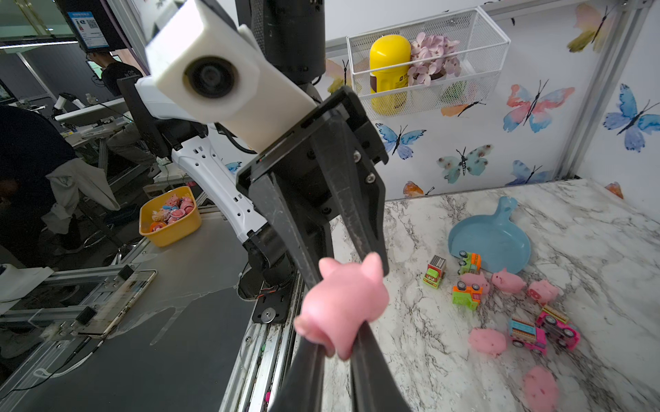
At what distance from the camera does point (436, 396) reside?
32.8cm

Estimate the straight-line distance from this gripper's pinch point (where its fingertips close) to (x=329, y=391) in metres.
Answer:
0.341

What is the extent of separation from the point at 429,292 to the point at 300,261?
415 millimetres

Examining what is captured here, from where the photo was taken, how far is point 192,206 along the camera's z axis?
0.763 m

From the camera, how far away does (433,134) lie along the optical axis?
652mm

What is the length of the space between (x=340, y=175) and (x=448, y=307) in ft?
1.371

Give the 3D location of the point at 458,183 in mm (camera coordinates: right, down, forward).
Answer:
(398, -63, 723)

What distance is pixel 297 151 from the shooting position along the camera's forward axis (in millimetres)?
127

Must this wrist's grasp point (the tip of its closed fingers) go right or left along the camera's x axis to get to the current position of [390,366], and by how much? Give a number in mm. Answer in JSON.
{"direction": "right", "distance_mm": 92}

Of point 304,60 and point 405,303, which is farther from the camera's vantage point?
point 405,303

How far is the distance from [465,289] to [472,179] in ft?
1.373

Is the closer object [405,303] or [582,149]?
[405,303]

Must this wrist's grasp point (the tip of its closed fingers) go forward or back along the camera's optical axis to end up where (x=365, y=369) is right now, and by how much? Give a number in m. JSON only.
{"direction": "back", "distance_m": 0.027}

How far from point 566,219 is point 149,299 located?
3.264 ft

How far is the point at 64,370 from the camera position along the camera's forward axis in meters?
0.466

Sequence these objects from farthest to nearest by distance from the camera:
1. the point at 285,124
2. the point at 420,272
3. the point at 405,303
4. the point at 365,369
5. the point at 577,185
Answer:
the point at 577,185 > the point at 420,272 > the point at 405,303 > the point at 285,124 > the point at 365,369

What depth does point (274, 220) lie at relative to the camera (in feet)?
0.401

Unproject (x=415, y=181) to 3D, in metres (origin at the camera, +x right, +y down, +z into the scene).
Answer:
(0.266, -0.068, 0.734)

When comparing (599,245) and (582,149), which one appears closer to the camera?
(599,245)

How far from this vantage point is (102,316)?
54.8cm

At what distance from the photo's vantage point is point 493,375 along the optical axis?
33.4 centimetres

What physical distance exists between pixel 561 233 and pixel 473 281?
0.829 feet

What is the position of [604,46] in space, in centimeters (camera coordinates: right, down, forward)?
(59.9, -32.6, 50.5)

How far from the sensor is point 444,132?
0.647m

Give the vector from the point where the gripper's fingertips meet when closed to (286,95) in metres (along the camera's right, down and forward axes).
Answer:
(-0.026, -0.108, 0.035)

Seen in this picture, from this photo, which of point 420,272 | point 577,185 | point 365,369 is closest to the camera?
point 365,369

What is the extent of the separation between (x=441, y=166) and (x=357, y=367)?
725 mm
